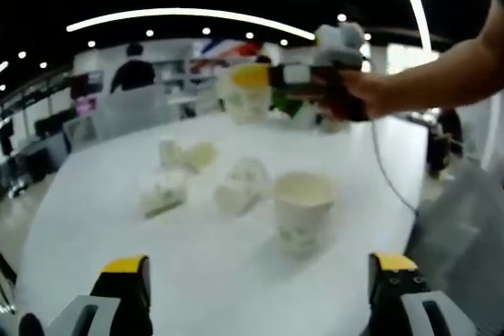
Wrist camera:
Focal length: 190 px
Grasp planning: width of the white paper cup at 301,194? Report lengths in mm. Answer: 56
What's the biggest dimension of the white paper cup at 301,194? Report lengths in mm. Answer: 92
